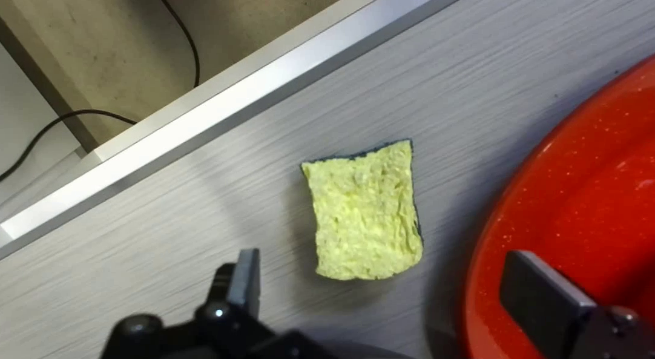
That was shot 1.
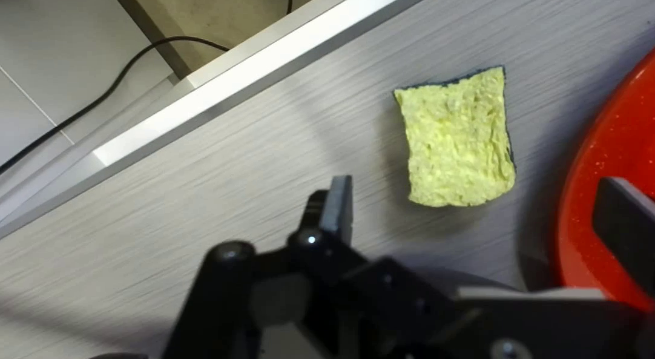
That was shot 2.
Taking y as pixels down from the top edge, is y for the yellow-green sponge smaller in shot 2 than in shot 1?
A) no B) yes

B

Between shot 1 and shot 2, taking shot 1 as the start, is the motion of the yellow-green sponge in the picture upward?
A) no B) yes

B

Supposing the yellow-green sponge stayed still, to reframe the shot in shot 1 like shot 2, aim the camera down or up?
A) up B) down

B

